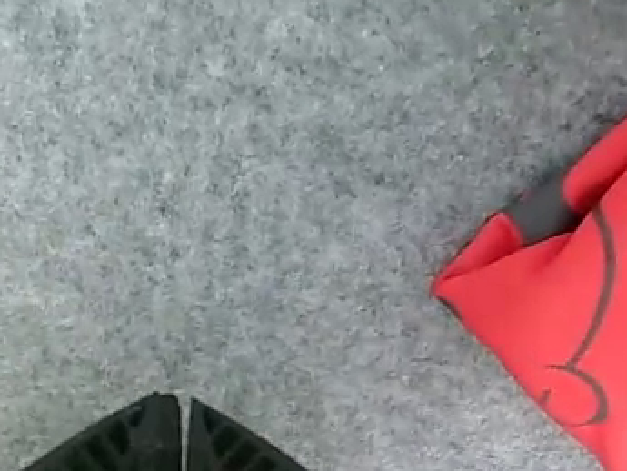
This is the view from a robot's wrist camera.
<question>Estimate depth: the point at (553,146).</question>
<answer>approx. 0.212 m</answer>
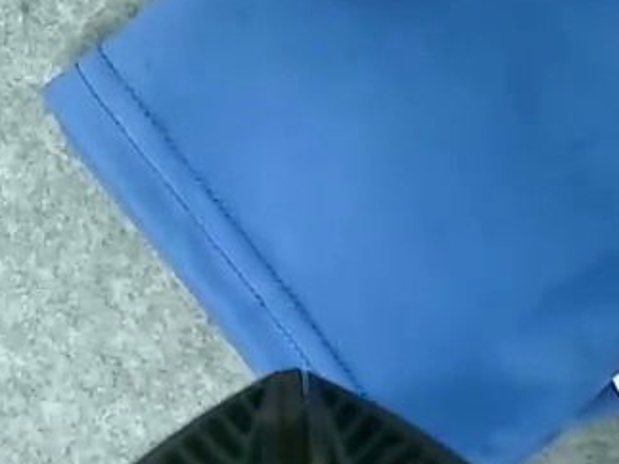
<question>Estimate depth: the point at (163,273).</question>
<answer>approx. 0.228 m</answer>
